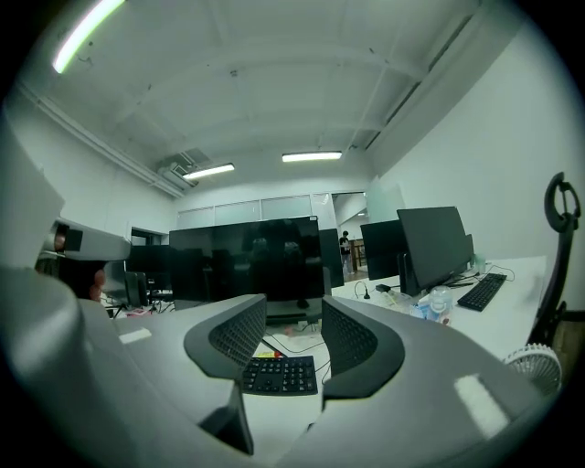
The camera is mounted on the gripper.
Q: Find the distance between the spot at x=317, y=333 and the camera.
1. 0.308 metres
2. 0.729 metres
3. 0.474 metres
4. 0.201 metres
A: 3
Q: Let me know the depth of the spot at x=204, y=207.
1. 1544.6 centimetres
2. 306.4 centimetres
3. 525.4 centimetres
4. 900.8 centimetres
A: 2
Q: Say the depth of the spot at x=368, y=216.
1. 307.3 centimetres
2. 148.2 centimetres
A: 1
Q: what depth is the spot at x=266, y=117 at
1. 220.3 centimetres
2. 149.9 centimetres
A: 1
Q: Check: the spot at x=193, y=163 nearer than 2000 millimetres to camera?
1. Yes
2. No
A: 2
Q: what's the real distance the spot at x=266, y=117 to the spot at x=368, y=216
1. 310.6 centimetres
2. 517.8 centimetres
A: 1
